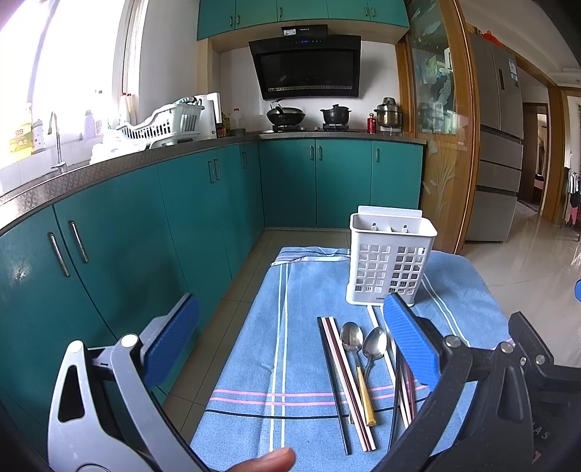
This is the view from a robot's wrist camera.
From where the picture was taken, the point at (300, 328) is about 1 foot away.
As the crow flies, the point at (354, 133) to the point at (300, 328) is 5 feet.
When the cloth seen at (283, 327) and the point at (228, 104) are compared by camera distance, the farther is the point at (228, 104).
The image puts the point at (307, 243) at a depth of 5 feet.
